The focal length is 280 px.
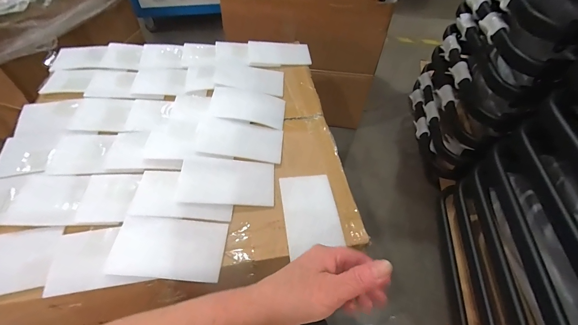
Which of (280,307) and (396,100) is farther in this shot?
(396,100)

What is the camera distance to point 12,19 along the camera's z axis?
80.4 cm

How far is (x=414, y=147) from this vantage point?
125.3 cm

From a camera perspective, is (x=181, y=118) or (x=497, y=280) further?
(x=497, y=280)

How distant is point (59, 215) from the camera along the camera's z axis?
1.290 feet

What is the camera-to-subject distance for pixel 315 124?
536 millimetres

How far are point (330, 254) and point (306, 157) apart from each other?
0.25 m

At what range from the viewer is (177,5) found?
1817 millimetres

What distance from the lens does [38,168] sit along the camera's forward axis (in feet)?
1.45

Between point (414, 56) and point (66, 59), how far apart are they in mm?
1932

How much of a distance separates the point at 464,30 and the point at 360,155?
0.57 meters

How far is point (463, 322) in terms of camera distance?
69.9 centimetres

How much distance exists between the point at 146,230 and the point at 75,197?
12.7 centimetres

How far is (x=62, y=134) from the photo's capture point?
48.0cm

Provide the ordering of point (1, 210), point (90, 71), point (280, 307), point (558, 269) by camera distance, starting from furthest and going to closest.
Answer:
point (558, 269)
point (90, 71)
point (1, 210)
point (280, 307)

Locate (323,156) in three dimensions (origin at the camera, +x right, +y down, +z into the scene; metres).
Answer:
(0.061, -0.010, 0.489)

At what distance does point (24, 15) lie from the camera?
32.37 inches

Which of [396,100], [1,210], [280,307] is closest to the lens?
[280,307]

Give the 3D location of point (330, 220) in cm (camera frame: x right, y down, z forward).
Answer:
(6.1, 8.5, 40.8)

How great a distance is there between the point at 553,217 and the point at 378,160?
2.214 ft

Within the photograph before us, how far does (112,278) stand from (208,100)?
13.19 inches

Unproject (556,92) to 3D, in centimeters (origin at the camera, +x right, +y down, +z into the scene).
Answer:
(54.2, -14.2, 56.2)
